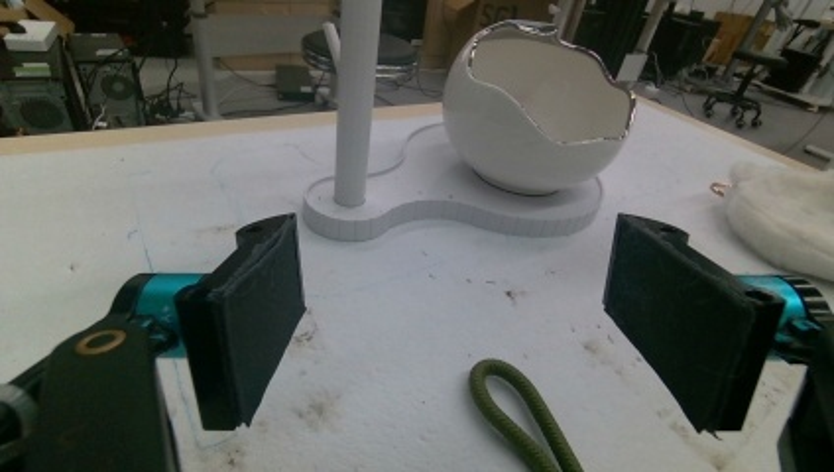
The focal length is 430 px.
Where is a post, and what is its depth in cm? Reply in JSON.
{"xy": [355, 97], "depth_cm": 23.4}
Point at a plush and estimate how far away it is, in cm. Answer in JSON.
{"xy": [787, 223], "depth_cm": 33.4}
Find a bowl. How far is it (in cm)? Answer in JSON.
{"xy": [541, 109], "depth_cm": 35.9}
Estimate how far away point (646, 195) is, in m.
0.39
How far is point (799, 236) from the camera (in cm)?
32.0
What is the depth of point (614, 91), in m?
0.32
